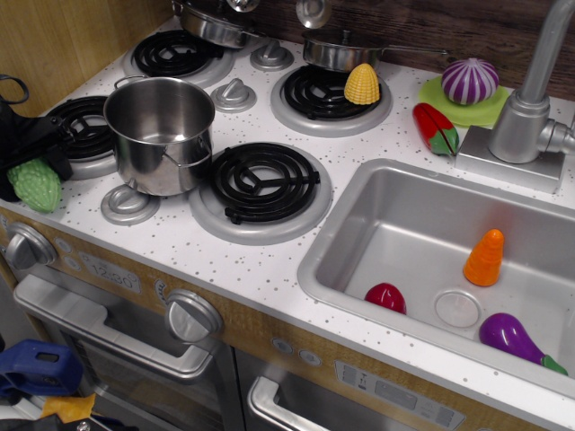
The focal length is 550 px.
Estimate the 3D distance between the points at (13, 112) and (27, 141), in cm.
3.7
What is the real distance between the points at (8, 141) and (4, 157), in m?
0.018
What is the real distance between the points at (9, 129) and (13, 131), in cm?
1.1
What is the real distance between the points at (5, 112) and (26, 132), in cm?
2.2
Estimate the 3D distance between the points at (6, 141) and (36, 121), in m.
0.033
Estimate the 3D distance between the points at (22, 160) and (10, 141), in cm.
3.5
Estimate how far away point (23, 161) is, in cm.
48.8
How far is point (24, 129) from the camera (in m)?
0.471
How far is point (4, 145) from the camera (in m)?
0.456
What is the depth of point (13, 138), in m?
0.453
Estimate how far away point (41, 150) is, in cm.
48.6
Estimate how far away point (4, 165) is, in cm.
48.3
